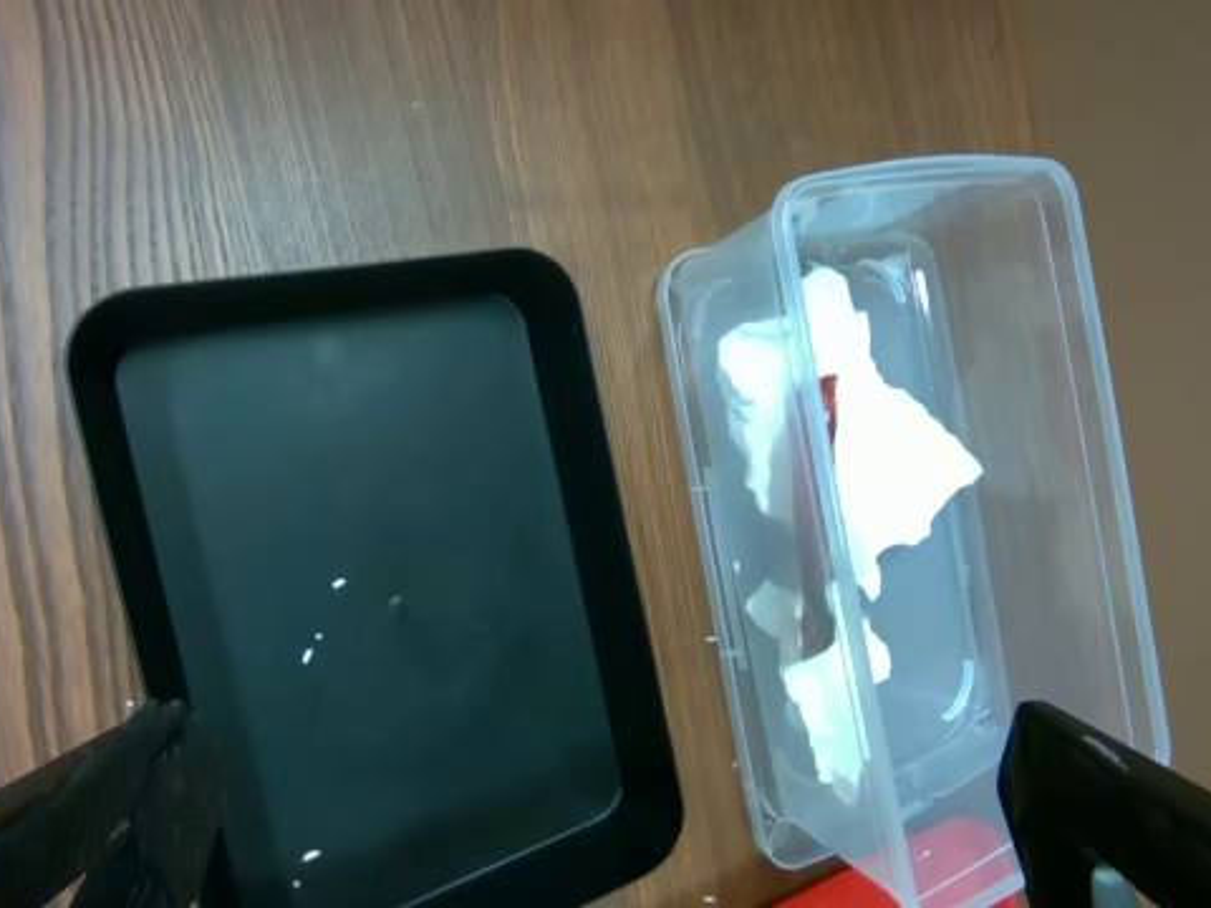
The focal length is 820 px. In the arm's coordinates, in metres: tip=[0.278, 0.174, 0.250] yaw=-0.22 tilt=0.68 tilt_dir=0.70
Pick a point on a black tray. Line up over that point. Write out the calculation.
Black tray: at (339, 417)
Spot straight below the gripper: (317, 577)
Offset right in the picture ≈ 0.006 m
Offset up in the picture ≈ 0.066 m
Picture right, in the arm's axes = (cos(yaw), sin(yaw)) = (cos(-0.22), sin(-0.22)) = (0.976, -0.218)
Picture up, in the arm's axes = (-sin(yaw), cos(yaw)) = (0.218, 0.976)
Move = offset right × picture right + offset up × picture up = 0.006 × (0.976, -0.218) + 0.066 × (0.218, 0.976) = (0.020, 0.063) m
New position = tip + move = (0.278, 0.174) + (0.020, 0.063) = (0.298, 0.237) m
Distance to move = √(0.020² + 0.063²) = 0.066 m
Lined up before the move (within 0.02 m)? 0.066 ≥ 0.02, so no
